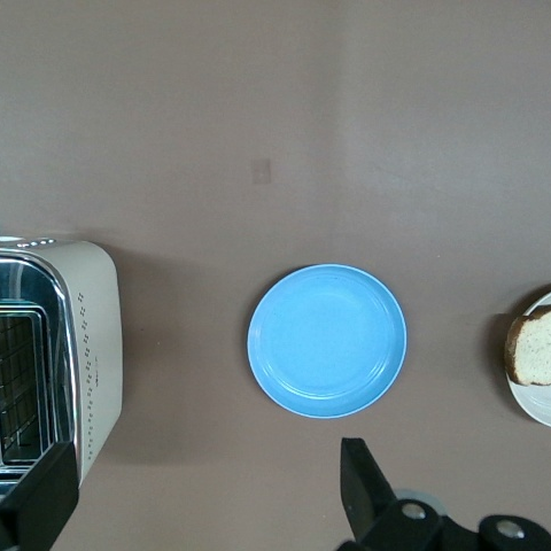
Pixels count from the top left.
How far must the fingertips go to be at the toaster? approx 0.267 m
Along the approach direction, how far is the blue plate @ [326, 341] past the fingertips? Still 0.400 m.
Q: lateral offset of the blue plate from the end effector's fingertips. My estimate is 0.120 m to the right.
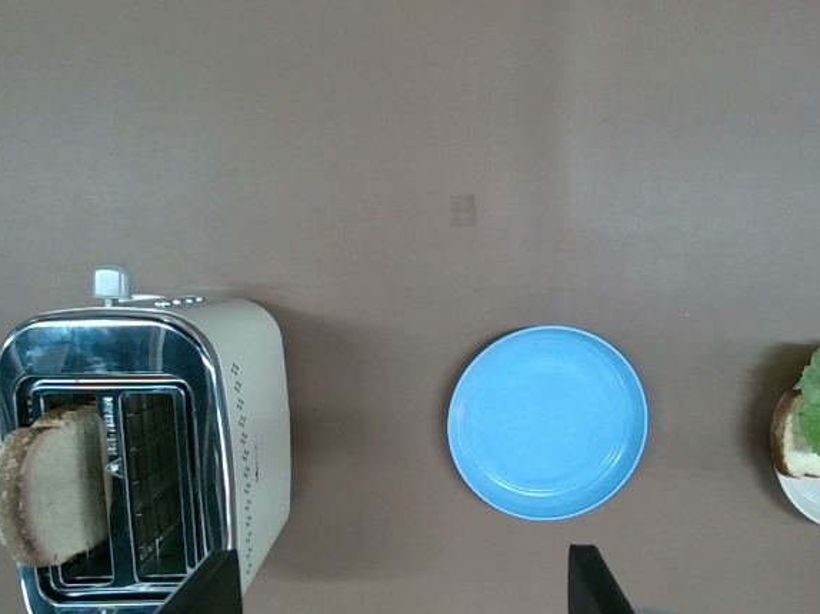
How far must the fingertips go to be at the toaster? approx 0.264 m
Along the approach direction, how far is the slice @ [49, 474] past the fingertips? Still 0.184 m.
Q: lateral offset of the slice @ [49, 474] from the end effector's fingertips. My estimate is 0.242 m to the left.
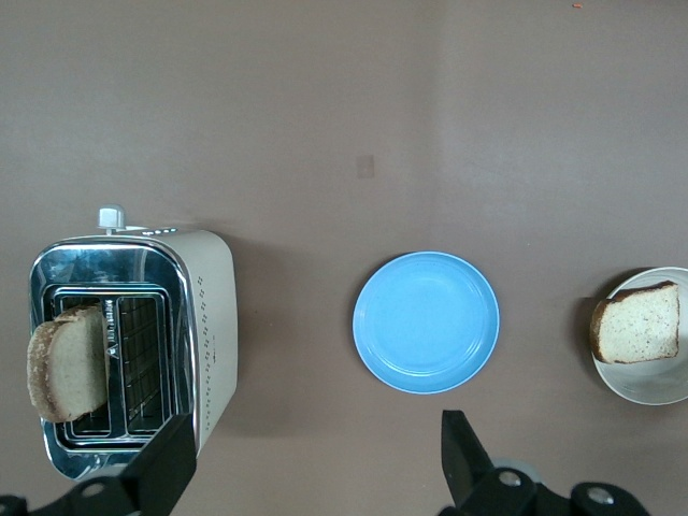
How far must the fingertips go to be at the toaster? approx 0.276 m
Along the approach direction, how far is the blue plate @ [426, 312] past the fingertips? Still 0.409 m.
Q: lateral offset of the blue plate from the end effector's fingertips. My estimate is 0.118 m to the right.
